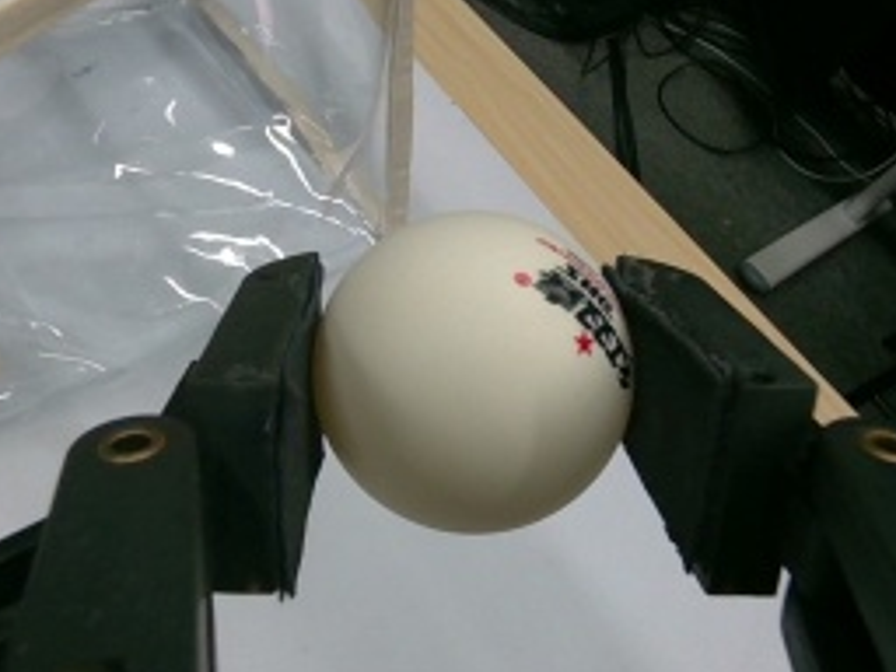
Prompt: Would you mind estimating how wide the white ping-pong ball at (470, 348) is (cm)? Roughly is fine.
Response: 4

